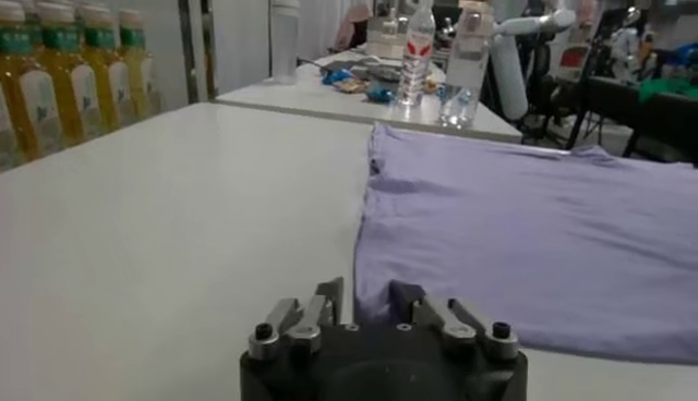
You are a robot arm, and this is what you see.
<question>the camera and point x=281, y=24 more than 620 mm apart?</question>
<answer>yes</answer>
